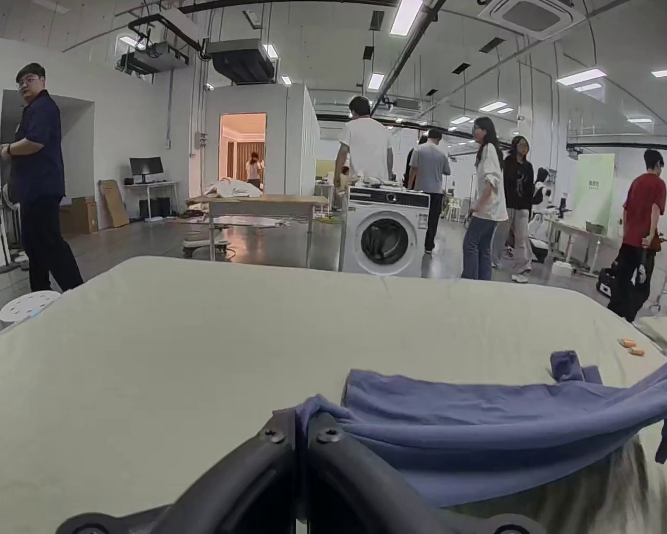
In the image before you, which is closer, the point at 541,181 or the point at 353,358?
the point at 353,358

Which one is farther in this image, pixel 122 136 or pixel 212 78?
pixel 212 78

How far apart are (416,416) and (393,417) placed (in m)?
0.036

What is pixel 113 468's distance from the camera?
24.1cm

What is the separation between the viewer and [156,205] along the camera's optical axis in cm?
518.5

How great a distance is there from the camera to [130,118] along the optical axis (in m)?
4.504

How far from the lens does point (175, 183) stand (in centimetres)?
560.7

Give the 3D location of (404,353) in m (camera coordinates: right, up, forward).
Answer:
(0.147, -0.174, 0.588)

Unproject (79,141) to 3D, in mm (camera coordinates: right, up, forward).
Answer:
(-4324, 2298, 3662)

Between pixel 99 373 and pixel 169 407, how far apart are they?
0.555ft

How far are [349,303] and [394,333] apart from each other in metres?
0.181

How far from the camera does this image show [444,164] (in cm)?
359.5

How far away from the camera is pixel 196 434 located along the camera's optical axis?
331 mm

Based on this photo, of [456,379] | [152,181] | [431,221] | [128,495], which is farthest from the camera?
[152,181]

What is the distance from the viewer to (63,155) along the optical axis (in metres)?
3.703

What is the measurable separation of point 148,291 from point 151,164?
562.0cm

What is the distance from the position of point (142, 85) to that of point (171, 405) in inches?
270.70

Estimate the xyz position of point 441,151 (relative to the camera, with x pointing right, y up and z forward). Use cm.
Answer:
(140.1, 147.0, 353.9)

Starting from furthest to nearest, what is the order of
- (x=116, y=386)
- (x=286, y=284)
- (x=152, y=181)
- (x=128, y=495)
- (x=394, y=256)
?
(x=152, y=181) > (x=394, y=256) > (x=286, y=284) > (x=116, y=386) > (x=128, y=495)

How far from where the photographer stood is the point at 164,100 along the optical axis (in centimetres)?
526.9

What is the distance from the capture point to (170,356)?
1.585 feet

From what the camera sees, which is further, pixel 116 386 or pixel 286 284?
pixel 286 284

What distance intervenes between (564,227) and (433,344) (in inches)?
200.80
